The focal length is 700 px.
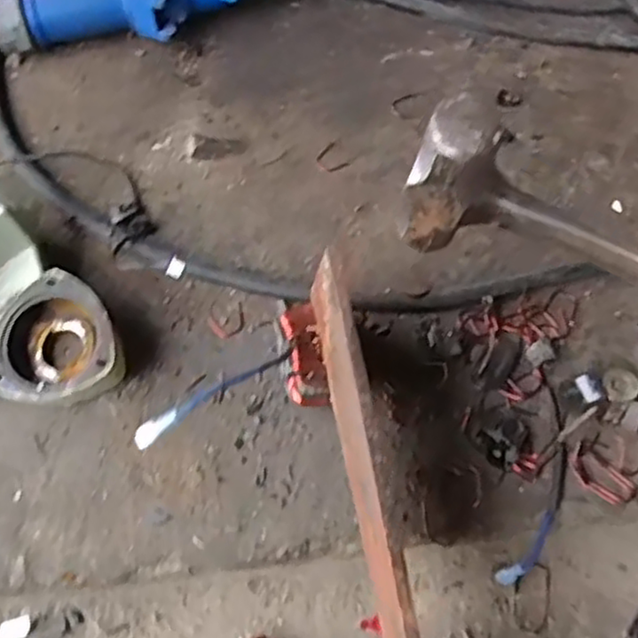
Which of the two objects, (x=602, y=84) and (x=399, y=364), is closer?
(x=399, y=364)

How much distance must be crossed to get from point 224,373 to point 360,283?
0.362 feet

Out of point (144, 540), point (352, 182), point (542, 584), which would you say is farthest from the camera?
point (352, 182)

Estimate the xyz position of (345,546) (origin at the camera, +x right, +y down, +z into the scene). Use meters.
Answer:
(0.015, 0.135, 0.419)

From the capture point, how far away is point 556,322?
0.472 meters

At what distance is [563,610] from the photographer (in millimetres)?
449

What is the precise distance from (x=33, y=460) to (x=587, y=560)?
35.5 centimetres

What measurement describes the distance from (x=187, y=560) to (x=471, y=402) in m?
0.199

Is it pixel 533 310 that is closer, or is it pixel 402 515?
pixel 402 515

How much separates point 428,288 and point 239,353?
0.136m

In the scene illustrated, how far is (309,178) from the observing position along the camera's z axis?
0.514 meters

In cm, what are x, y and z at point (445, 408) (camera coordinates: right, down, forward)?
(7.8, 5.6, 44.6)

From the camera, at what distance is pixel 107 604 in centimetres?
42.8

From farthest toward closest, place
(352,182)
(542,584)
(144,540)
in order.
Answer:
1. (352,182)
2. (542,584)
3. (144,540)

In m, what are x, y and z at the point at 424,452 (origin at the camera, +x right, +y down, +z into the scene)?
(0.062, 0.080, 0.428)

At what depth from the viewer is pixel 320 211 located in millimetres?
501

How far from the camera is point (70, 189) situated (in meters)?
0.506

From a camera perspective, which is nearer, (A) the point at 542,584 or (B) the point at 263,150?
(A) the point at 542,584

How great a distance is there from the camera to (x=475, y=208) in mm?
356

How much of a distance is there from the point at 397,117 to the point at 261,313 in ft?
0.633

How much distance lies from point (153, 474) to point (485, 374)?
21.3 centimetres

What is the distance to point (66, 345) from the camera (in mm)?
440

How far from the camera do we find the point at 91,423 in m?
0.428
